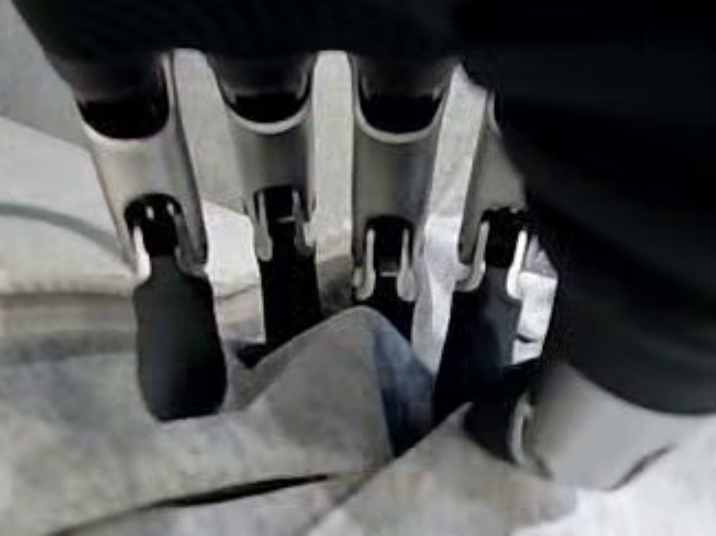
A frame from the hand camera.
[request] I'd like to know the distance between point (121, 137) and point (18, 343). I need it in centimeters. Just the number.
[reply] 4.5
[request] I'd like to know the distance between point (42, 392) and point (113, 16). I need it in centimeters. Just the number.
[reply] 6.6
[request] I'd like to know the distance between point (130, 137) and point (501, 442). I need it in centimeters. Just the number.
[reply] 7.4
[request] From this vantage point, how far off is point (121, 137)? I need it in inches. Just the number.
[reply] 4.4
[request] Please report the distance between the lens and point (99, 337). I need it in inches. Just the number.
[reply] 5.3
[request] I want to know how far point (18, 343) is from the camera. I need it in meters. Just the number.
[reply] 0.127
